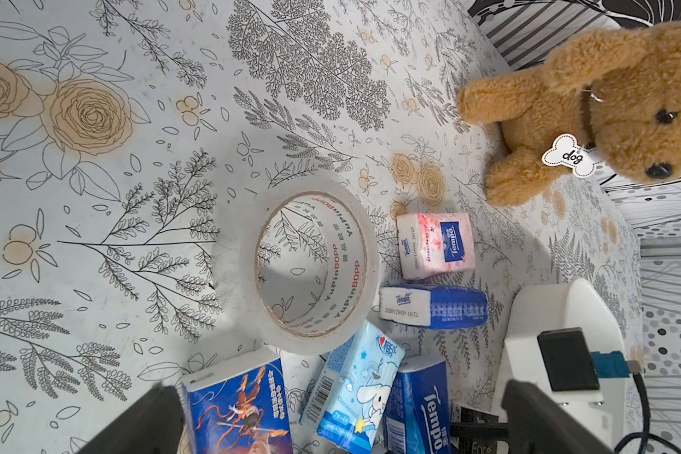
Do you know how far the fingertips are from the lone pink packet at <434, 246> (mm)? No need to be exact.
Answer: 218 mm
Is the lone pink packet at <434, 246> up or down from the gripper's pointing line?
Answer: down
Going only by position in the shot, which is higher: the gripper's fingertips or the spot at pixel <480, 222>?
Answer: the spot at pixel <480, 222>
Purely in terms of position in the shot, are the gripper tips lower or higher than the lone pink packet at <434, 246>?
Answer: lower
